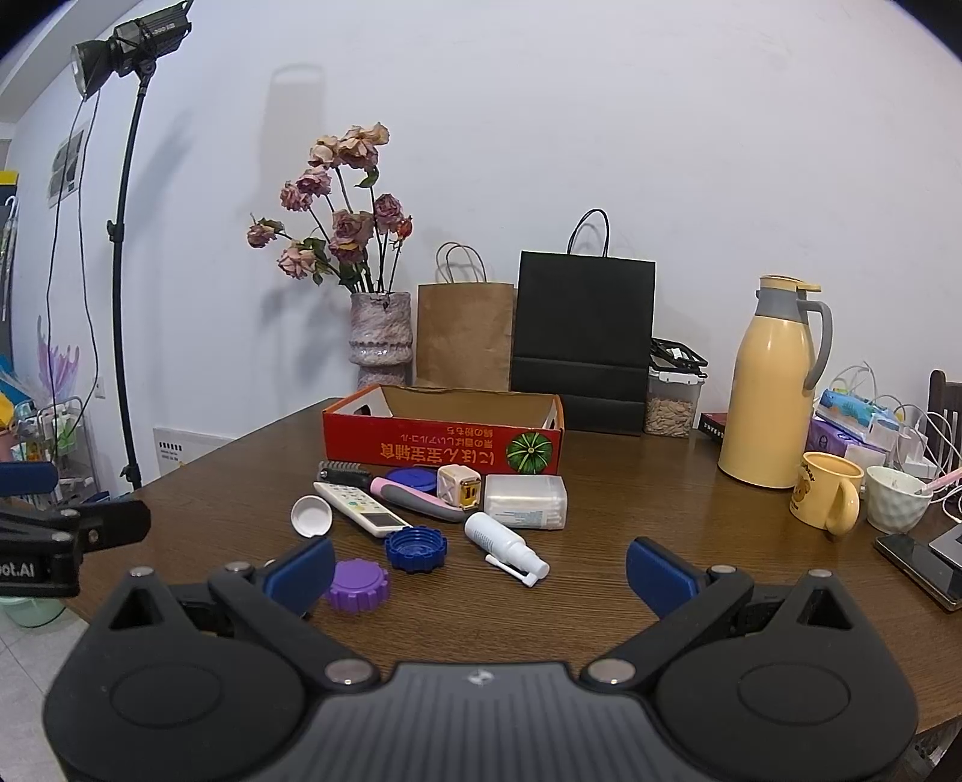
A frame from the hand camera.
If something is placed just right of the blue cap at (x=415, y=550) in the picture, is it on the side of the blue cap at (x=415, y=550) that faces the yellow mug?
yes
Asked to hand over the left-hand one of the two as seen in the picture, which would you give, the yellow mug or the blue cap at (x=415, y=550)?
the blue cap
